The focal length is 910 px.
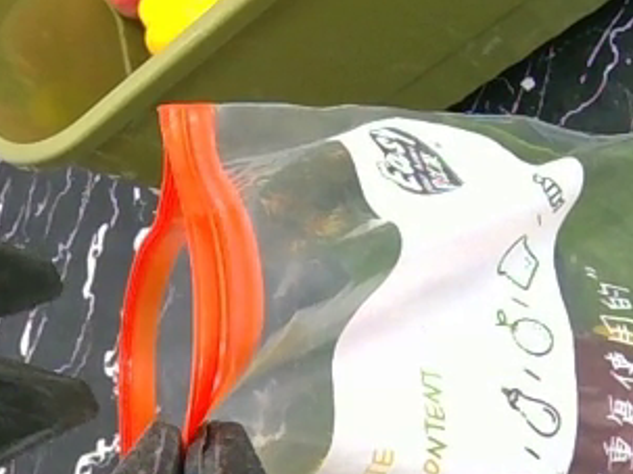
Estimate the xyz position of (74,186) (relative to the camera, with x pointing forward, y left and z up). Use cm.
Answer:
(64.9, 17.6, 3.6)

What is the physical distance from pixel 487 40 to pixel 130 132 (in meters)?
0.159

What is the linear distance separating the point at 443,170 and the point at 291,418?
0.222 ft

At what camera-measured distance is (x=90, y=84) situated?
494mm

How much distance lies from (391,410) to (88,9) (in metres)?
0.431

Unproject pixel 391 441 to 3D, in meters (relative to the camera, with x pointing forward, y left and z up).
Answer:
(0.165, -0.014, -0.038)

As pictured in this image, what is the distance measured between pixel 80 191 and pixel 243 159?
0.491m

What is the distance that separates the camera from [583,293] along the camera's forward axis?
0.660 ft

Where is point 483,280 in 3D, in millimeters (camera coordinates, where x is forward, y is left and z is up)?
(185, -33, -9)

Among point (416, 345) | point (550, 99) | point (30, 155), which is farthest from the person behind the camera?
point (550, 99)

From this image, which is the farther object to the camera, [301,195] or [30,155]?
[30,155]

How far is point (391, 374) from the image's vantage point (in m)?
0.169

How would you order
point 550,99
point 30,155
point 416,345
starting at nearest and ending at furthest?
point 416,345, point 30,155, point 550,99

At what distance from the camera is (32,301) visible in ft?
1.037

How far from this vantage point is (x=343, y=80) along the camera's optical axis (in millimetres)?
395

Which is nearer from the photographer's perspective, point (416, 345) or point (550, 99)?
point (416, 345)

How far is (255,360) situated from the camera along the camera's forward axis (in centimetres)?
15.2

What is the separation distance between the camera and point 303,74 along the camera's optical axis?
38.1 cm

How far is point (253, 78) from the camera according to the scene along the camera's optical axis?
1.219 ft

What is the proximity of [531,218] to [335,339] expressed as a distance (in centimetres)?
5.9

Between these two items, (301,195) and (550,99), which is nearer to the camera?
(301,195)

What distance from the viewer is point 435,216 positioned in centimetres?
18.6
